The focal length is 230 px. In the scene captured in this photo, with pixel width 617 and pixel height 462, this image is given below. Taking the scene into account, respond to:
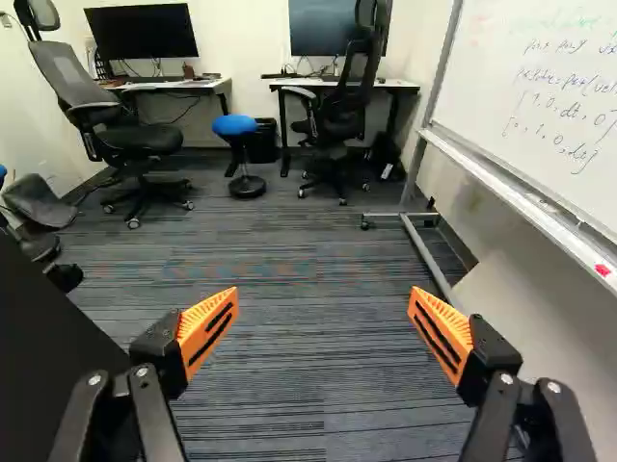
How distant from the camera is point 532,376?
0.761 m

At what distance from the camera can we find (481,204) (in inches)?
49.64

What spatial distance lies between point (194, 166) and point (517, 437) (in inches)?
118.23

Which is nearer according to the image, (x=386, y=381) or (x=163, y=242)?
(x=386, y=381)

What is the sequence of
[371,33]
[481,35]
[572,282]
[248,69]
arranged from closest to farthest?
[572,282], [481,35], [371,33], [248,69]

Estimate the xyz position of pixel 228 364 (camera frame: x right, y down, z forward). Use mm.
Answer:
(-367, 510, 942)

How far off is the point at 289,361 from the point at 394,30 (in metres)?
2.821

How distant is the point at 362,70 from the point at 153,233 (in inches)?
68.70

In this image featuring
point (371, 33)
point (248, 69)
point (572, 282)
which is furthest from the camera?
point (248, 69)

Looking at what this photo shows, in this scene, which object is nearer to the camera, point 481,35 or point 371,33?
point 481,35

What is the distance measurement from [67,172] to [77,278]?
4.335 feet

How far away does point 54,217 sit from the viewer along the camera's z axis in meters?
1.615

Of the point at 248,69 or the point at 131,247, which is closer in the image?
the point at 131,247

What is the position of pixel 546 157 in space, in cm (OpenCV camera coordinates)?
(63.0, -23.0, 61.6)

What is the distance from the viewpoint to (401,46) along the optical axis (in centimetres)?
215.2

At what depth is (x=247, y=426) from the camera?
0.785 meters

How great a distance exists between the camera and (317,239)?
1566mm

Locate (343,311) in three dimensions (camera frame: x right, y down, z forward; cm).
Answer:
(13.3, 35.1, 114.1)

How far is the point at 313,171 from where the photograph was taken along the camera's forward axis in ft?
7.337

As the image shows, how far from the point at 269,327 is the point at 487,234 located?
48.20 inches

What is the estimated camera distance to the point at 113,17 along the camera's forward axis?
1717 mm

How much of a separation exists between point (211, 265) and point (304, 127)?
1.217 meters

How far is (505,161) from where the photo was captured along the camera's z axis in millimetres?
750
